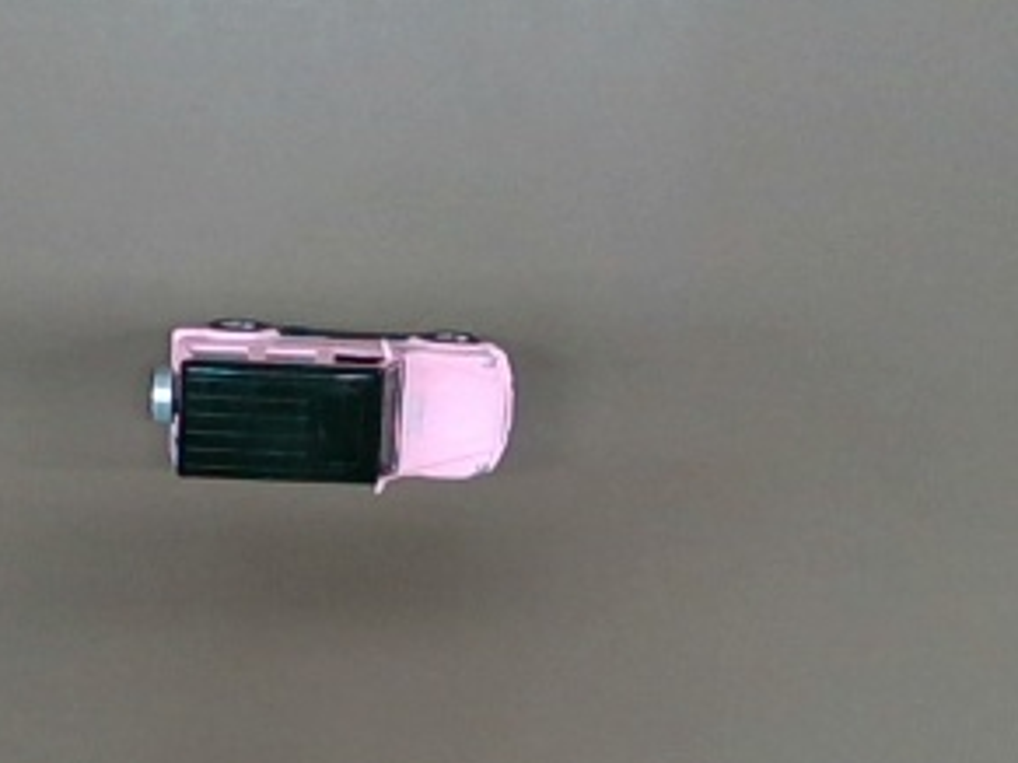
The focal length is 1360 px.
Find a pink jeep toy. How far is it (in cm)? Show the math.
Pixel: (264, 400)
Endpoints: (151, 394), (507, 416)
Size in pixels = sqrt((507 - 151)**2 + (416 - 394)**2) = 357 px
Physical size ~ 12.9 cm
Depth = focal length * physical size / size in pixels = 1360 * 12.9 / 357 = 49.1 cm
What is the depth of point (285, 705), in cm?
54.5
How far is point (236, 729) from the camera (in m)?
0.546
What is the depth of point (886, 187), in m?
0.517
